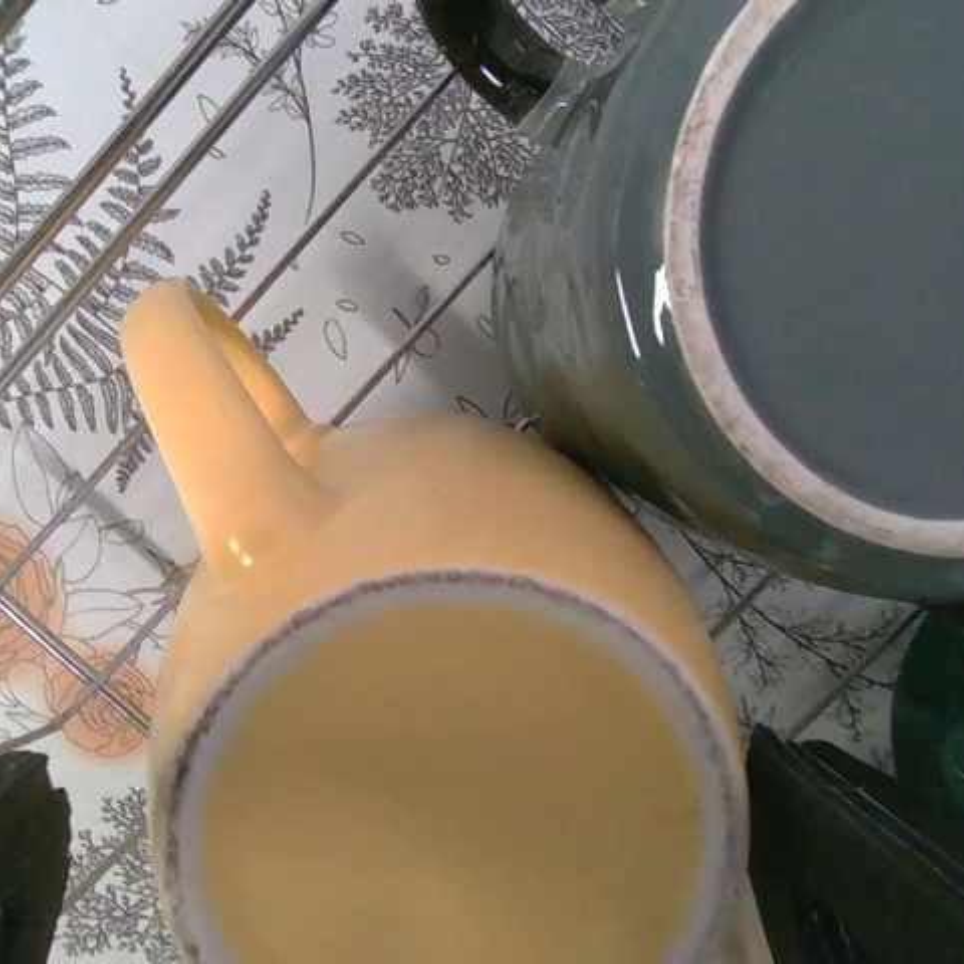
Q1. Considering only up and down in the image, which one takes the gripper away from the dark grey mug at (876, 252)?
A1. down

Q2. Does the dark grey mug at (876, 252) have to shift right or left so it's in the horizontal middle of the photo?
A2. left

Q3. To put the dark grey mug at (876, 252) where the yellow mug at (450, 792) is, should it go right or left in the photo?
A3. left

Q4. So the gripper's too far from the yellow mug at (450, 792) — which way should it move in the image, up or down?
A4. up

